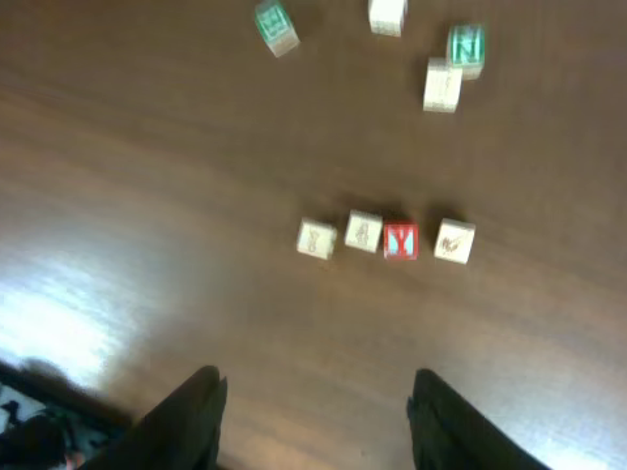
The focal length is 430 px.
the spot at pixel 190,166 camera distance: 46.0 centimetres
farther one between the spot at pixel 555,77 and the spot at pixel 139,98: the spot at pixel 139,98
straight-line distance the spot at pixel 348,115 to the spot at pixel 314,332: 22.3 centimetres
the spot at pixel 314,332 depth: 43.7 centimetres
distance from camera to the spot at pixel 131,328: 47.9 centimetres
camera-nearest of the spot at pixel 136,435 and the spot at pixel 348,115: the spot at pixel 136,435
